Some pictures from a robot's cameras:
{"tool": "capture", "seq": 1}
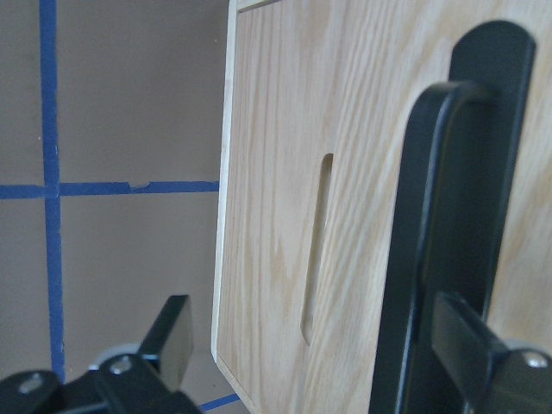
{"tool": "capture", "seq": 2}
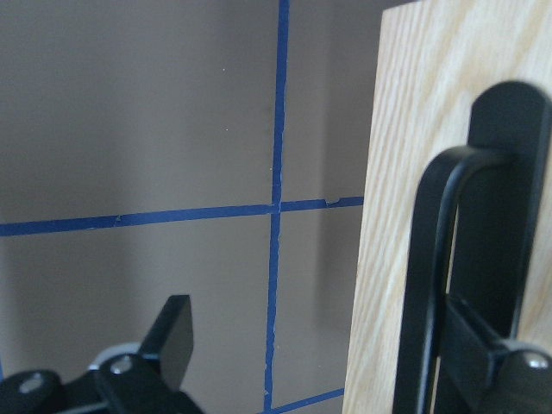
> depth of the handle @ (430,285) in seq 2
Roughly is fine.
It's about 133 millimeters away.
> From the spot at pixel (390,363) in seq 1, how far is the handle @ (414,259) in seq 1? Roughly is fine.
It's about 42 millimeters.
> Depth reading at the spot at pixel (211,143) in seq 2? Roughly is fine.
Around 343 millimeters.
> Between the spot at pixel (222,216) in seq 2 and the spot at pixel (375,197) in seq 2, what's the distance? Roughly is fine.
It's about 190 millimeters.
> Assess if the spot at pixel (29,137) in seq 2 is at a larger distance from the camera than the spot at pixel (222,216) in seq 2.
No
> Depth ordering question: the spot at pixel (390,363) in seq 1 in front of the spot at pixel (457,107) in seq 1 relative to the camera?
No
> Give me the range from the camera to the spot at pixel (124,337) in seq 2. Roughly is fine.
Depth: 358 millimeters.
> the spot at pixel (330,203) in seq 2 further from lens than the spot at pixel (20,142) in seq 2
Yes
